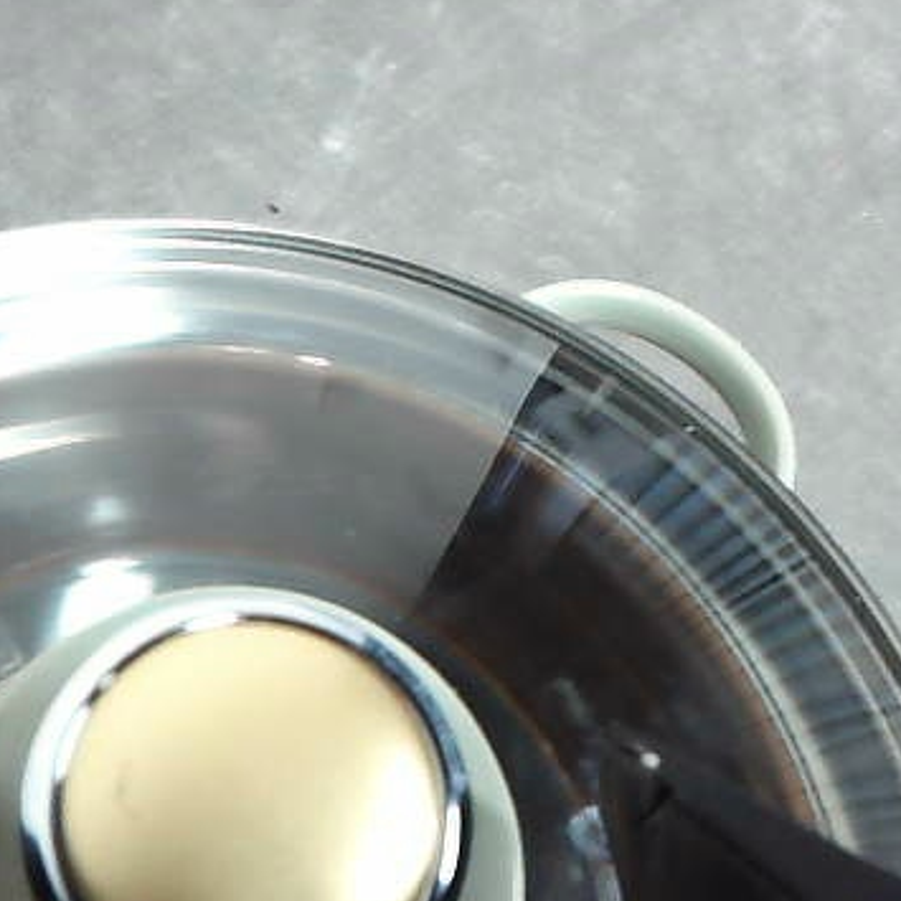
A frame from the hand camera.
(1) in gripper-cam coordinates, is the pot at (678, 348) an up move or a down move?
Solution: Up
(2) In the direction the gripper is pointing, how far off is the pot at (678, 348)?
Solution: ~0.127m
(3) Exercise: find the lateral displacement from the fingertips to the knob at (252, 803).
Solution: Left by 0.004m
(4) Looking at the gripper, is the pot at (678, 348) off to its left or its right?
Solution: Right
